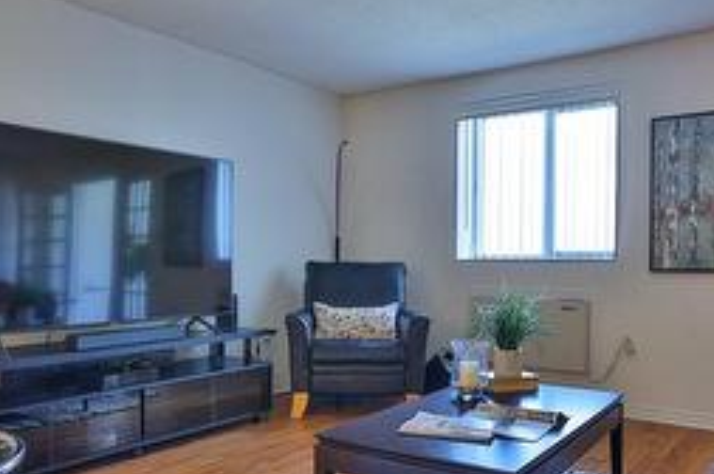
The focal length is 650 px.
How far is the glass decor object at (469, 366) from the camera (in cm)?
239.8
